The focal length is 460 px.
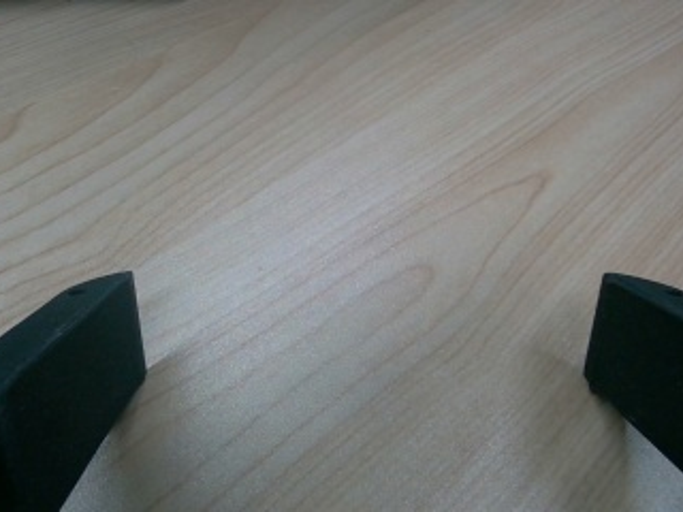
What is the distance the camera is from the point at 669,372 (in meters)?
0.072

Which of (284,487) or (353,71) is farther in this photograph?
(353,71)

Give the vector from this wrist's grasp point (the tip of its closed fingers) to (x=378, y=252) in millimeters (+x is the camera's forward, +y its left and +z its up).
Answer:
(2, -4, 7)

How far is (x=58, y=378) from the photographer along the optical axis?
60 mm

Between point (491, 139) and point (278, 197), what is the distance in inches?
2.70

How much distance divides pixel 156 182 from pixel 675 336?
11.9 centimetres

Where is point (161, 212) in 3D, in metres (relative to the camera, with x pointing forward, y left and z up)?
(0.119, 0.047, 0.012)

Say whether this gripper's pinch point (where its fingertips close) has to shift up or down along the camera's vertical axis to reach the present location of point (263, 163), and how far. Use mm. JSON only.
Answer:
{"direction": "up", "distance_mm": 33}

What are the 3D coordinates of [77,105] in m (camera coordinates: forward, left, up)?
(0.144, 0.085, 0.049)

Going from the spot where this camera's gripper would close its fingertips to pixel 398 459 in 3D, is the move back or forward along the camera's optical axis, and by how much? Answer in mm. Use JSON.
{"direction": "back", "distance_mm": 27}

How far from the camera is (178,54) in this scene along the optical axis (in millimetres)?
164

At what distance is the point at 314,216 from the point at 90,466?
0.240ft

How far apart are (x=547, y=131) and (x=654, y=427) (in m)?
0.099

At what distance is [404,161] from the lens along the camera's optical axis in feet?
0.443

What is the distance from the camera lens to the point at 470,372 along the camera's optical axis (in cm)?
9.7

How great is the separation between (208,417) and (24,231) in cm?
7.1

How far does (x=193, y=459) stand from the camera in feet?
0.274

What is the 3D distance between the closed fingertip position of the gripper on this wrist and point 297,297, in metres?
0.017

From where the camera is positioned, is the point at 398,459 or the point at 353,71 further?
the point at 353,71

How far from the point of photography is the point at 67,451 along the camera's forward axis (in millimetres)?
61

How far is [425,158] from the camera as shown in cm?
13.6

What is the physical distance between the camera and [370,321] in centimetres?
10.3

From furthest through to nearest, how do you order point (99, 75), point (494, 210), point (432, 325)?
point (99, 75) → point (494, 210) → point (432, 325)

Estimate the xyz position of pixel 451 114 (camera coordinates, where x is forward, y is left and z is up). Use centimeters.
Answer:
(14.9, -3.5, 4.6)

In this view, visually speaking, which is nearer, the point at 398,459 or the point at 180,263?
the point at 398,459

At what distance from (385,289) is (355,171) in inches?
1.57

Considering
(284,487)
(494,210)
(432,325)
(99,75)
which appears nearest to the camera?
(284,487)
